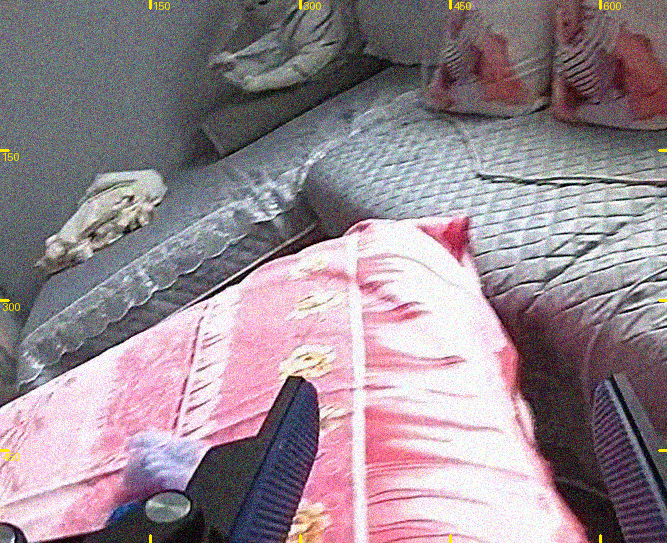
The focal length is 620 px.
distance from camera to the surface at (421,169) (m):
1.1
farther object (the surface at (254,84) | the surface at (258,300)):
surface at (254,84)
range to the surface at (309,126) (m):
2.0
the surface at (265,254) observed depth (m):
1.6
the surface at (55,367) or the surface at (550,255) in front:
surface at (550,255)
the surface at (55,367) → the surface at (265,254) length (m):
0.7
